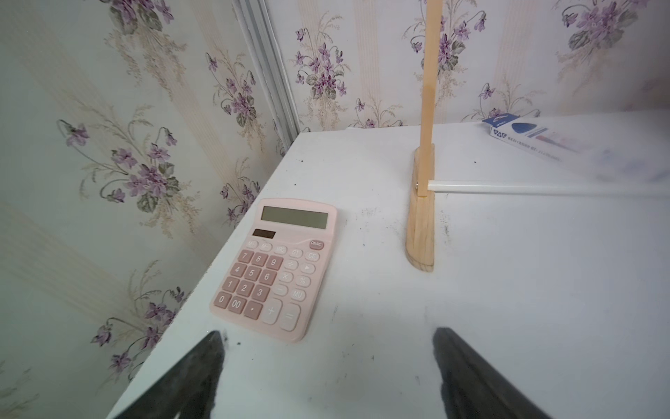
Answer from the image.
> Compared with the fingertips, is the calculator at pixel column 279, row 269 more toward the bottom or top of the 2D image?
The calculator at pixel column 279, row 269 is nearer the top of the 2D image than the fingertips.
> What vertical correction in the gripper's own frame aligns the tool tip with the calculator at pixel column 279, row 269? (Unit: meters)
You'd move 0.09 meters down.
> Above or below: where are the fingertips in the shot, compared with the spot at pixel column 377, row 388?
In the shot, the fingertips are above the spot at pixel column 377, row 388.
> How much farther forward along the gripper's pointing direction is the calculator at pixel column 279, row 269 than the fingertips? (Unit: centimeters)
Something like 15 centimeters.
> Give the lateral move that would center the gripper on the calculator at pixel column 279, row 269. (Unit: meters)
0.06 meters to the left or so.
